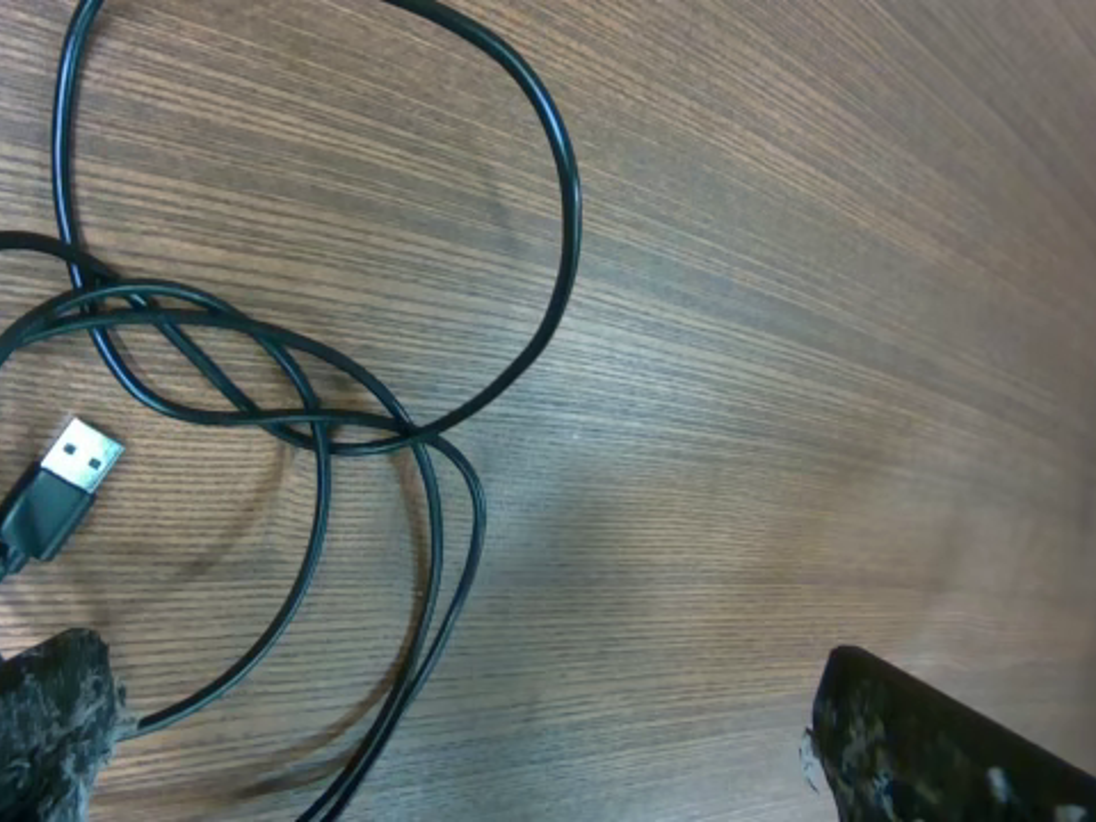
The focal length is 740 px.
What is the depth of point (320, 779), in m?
0.213
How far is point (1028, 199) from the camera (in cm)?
37.6
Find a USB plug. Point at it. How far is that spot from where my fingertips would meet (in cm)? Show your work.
Where the fingertips would meet: at (467, 675), depth ≈ 9.5 cm
USB plug: at (39, 514), depth ≈ 15.6 cm
Forward = object depth - fingertip depth = 15.6 - 9.5 = 6.1 cm
Right of the fingertips ≈ -9.1 cm
Down from the fingertips ≈ -1.2 cm
Total distance = √(forward² + right² + down²) = √(6.1² + (-9.1)² + (-1.2)²) = 11.0 cm
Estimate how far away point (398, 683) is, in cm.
22.0
